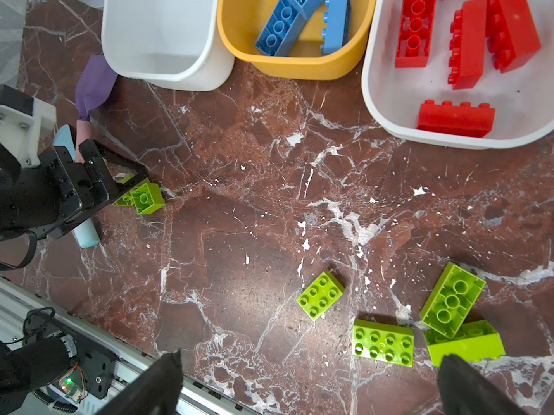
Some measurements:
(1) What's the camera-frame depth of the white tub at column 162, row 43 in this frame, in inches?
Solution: Somewhere near 14.8 in.
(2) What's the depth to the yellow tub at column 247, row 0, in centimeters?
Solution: Somewhere near 30.9 cm.
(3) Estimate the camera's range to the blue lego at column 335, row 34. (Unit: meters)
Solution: It's roughly 0.275 m from the lens.
